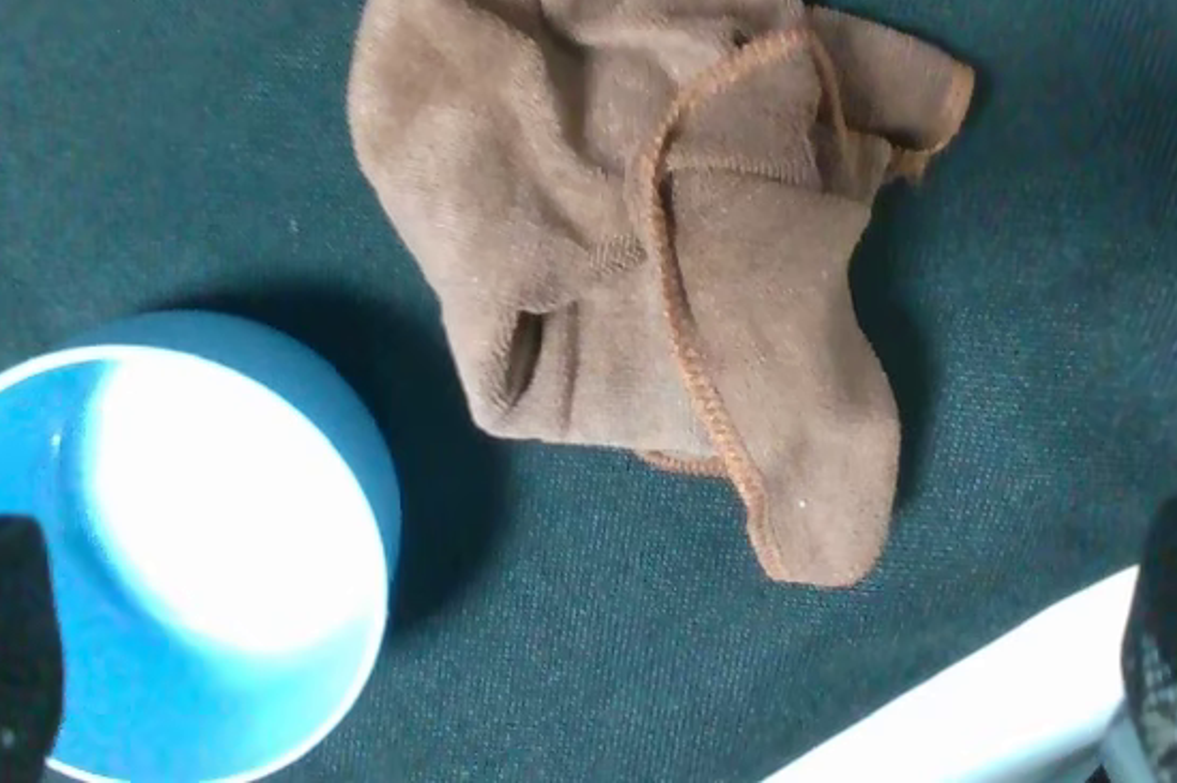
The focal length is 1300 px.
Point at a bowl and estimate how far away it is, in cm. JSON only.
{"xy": [146, 570], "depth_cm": 36.3}
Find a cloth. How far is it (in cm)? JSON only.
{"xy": [651, 161], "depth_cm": 26.8}
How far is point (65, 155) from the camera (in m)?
0.339
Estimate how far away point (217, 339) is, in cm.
31.2
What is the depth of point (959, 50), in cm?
32.3
